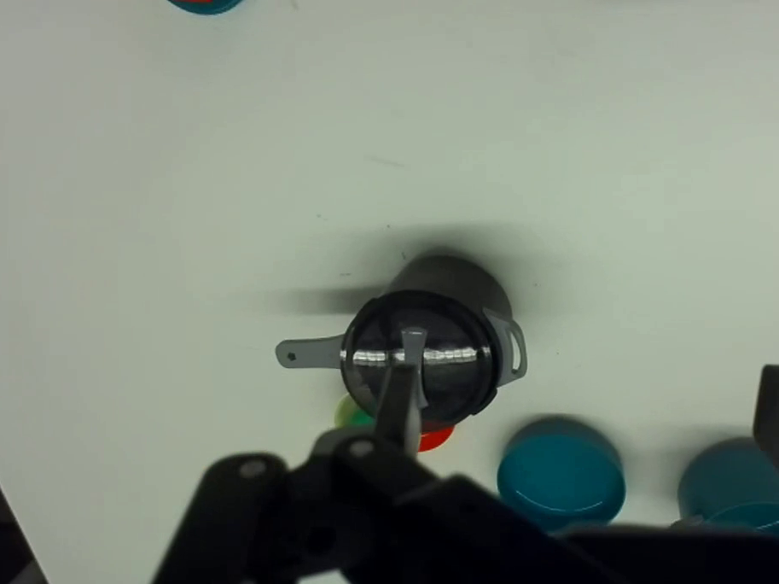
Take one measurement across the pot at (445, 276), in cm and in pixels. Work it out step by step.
Real span: about 11.3 cm
Opposite edges: (374, 298), (452, 425)
Span in the image = sqrt((452 - 374)^2 + (425 - 298)^2) = 149 px
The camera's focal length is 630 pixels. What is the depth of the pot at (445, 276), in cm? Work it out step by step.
Distance = focal length * real span / span in the image = 630 * 11.3 / 149 = 47.8 cm
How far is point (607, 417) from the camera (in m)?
0.557
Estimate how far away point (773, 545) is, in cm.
9.4
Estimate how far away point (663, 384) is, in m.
0.533
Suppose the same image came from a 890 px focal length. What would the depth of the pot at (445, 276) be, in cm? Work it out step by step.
Distance = focal length * real span / span in the image = 890 * 11.3 / 149 = 67.5 cm
